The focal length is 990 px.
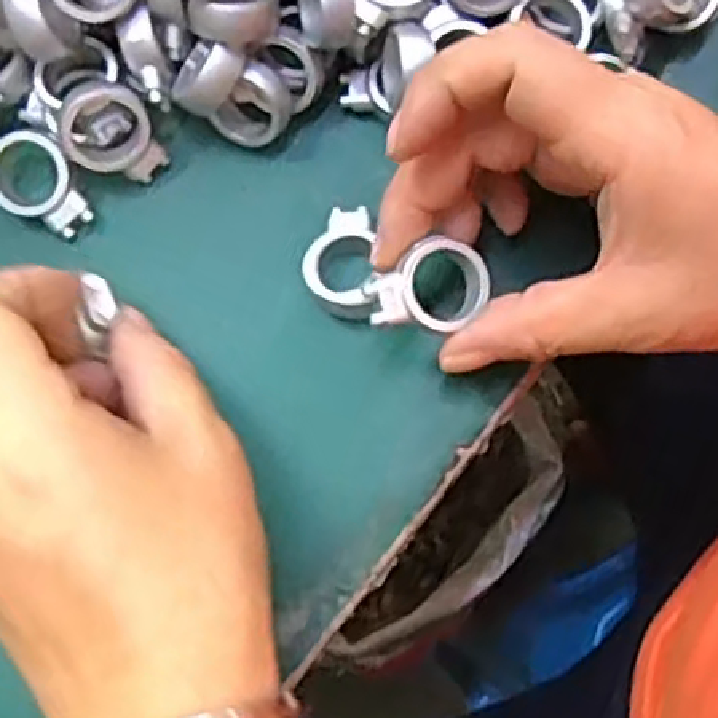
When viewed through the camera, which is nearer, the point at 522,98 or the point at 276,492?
the point at 522,98

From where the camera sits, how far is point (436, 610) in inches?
17.82

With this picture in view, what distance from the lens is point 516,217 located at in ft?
0.934

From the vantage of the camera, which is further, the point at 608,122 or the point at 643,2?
the point at 643,2

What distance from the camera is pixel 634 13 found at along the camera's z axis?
0.284 meters

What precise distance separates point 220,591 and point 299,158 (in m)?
0.143

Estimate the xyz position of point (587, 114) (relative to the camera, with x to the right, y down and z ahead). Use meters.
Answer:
(0.053, -0.057, 0.223)

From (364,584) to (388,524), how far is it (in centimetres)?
1.8

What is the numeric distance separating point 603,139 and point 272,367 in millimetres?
125

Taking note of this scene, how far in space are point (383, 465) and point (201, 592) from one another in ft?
0.273

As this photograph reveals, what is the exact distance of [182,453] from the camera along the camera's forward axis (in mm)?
236

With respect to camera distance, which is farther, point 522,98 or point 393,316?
point 393,316

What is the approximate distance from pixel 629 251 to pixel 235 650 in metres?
0.131

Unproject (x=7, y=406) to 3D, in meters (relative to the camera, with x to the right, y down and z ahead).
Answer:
(-0.075, 0.010, 0.217)

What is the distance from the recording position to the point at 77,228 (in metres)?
0.309

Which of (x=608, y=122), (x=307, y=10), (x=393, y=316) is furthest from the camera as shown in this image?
(x=307, y=10)

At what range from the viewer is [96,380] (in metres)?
0.278

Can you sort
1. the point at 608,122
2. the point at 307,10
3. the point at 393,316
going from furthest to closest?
the point at 307,10
the point at 393,316
the point at 608,122

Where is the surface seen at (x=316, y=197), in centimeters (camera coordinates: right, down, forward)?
(-1.3, -5.1, 30.8)

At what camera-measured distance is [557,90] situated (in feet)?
0.730

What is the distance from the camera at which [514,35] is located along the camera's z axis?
0.226 m

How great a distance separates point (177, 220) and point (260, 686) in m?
0.146

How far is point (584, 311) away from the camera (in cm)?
25.0
